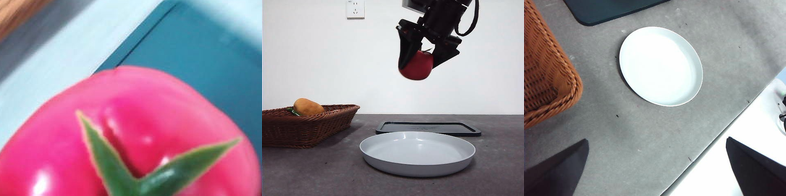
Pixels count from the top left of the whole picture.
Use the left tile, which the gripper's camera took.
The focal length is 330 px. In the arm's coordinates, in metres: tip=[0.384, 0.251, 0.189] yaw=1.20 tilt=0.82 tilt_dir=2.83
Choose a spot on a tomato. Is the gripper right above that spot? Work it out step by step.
Tomato: pixel (125, 168)
Going straight down, the gripper lands at: (126, 172)
Gap right in the picture ≈ 0.002 m
Gap up in the picture ≈ -0.009 m
Picture right, in the arm's axes = (cos(yaw), sin(yaw)) = (cos(1.20), sin(1.20)) = (0.362, 0.932)
Picture up, in the arm's axes = (-sin(yaw), cos(yaw)) = (-0.932, 0.362)
Move = gap right × picture right + gap up × picture up = 0.002 × (0.362, 0.932) + (-0.009) × (-0.932, 0.362) = (0.009, -0.001) m
Target = tip + move = (0.384, 0.251) + (0.009, -0.001) = (0.393, 0.250) m
Distance to move = √(0.009² + (-0.001)²) = 0.009 m
Lined up (within 0.02 m)? 0.009 < 0.02, so yes
